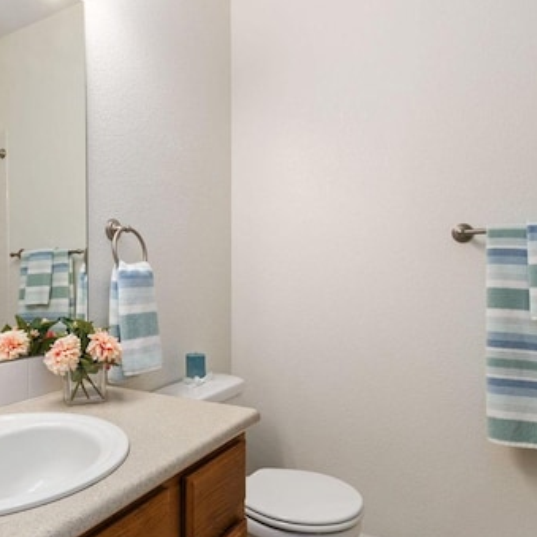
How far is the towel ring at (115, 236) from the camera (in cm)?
136.0
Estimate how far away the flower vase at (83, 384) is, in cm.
111.5
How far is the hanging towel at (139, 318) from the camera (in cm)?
128.6
